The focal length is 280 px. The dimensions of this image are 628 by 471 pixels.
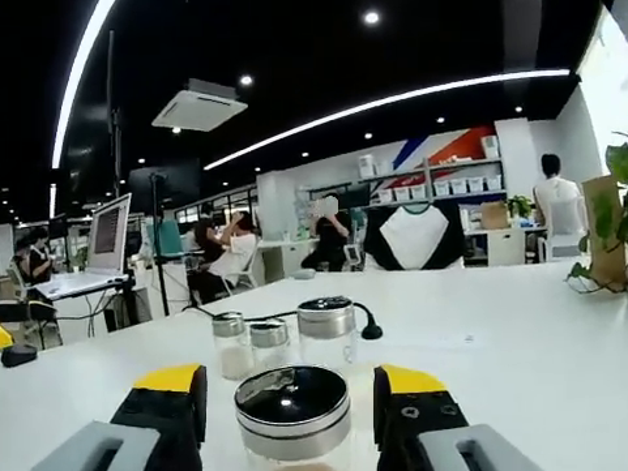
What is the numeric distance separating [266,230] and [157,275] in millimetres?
3976

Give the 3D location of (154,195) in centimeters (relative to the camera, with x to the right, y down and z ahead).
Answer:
(-113.7, -30.2, 172.6)

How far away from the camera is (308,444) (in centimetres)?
8.9

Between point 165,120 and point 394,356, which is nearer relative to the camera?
point 394,356

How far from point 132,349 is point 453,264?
3.673ft

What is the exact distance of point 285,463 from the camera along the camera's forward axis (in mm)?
91

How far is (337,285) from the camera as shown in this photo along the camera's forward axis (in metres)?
0.907

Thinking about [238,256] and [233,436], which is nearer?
[233,436]

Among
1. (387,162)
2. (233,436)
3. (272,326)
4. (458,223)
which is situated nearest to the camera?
(233,436)

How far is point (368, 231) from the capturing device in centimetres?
128.5

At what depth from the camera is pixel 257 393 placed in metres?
0.111

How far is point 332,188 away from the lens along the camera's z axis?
5.906 meters

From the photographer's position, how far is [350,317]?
9.56 inches

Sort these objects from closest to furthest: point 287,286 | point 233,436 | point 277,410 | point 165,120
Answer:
point 277,410 < point 233,436 < point 287,286 < point 165,120

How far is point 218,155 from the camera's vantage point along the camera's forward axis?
497.9 centimetres

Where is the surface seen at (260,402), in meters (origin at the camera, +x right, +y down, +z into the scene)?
(-0.022, 0.074, 0.103)

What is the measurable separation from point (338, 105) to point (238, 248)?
291.0cm

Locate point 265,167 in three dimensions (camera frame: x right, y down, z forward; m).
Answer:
(-1.090, -1.564, 6.107)

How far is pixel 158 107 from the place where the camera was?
9.560 feet

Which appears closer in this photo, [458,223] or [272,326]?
[272,326]

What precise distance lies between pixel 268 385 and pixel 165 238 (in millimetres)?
2011

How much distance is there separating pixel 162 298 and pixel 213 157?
392.9cm

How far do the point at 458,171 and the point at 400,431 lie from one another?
5300 mm
